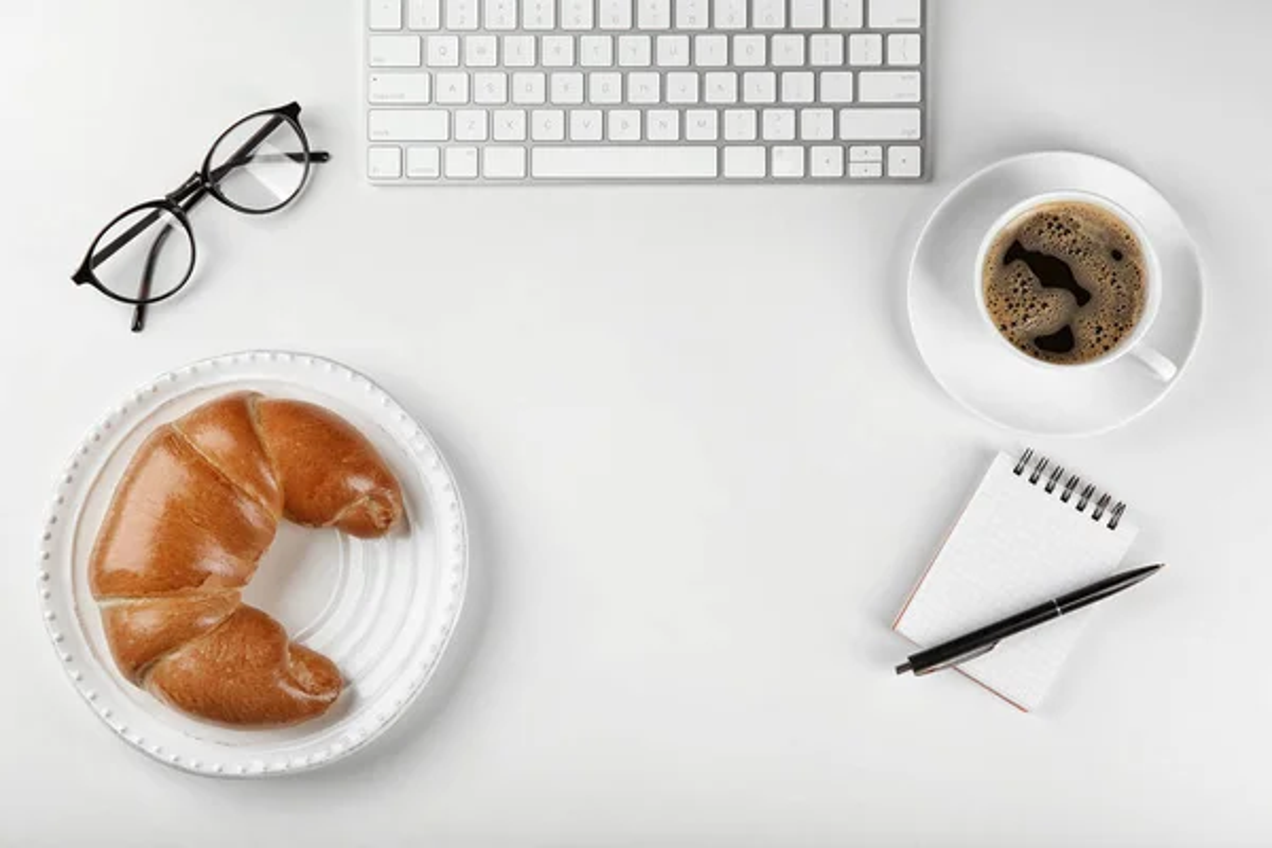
est. length of the eyeglasses at (x=166, y=221) (millimeters): 128
the white ceramic plate at (x=293, y=577)_width (millimeters): 210
depth of the white ceramic plate at (x=293, y=577) (millimeters): 941
estimated width of the croissant at (x=221, y=545) (millimeters): 153
